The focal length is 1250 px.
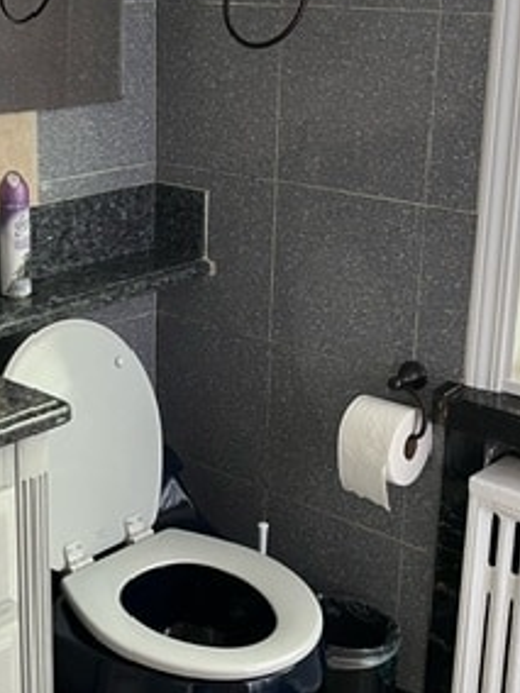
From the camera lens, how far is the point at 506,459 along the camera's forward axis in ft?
7.03

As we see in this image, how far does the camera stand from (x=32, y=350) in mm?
2047

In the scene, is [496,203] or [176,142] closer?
[496,203]

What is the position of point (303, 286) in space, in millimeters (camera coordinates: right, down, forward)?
(80, -111, 2321)

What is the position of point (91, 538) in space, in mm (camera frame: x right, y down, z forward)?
(-298, 339, 2198)

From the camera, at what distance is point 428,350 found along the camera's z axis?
218 centimetres

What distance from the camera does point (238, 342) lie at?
246 centimetres

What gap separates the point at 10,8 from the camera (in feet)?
7.09

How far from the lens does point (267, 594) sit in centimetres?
213

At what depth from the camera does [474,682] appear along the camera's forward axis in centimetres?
219

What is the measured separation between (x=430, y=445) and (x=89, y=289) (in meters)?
0.66

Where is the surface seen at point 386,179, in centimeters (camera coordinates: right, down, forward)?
(22, -29, 216)

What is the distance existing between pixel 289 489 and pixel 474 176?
29.2 inches

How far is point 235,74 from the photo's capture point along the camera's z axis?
2325 mm

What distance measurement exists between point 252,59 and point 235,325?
0.52 meters

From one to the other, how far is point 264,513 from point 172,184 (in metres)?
0.69

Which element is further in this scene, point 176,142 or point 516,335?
point 176,142

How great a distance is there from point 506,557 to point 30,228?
3.28ft

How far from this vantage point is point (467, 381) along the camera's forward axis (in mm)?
2135

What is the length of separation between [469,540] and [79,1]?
1181mm

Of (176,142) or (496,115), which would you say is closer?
(496,115)
